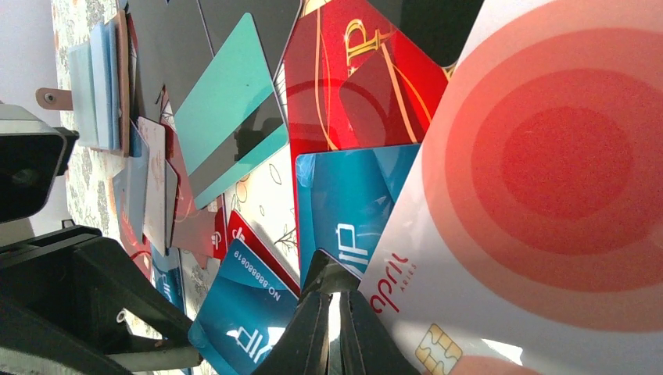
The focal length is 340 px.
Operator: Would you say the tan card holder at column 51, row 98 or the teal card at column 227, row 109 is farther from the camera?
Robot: The tan card holder is further away.
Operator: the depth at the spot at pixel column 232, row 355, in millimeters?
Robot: The spot at pixel column 232, row 355 sits about 134 mm away.
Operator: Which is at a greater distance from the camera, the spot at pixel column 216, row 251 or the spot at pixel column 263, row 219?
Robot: It would be the spot at pixel column 216, row 251.
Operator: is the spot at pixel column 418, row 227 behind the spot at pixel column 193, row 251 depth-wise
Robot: No
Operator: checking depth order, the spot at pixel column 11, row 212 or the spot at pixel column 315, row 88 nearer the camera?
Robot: Closer: the spot at pixel column 315, row 88
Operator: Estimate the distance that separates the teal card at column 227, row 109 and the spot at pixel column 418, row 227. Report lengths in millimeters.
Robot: 102 mm
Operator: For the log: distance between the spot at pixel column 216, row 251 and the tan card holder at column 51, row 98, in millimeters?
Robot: roughly 306 mm
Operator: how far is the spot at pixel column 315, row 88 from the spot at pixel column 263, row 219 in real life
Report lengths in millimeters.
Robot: Close to 56 mm.
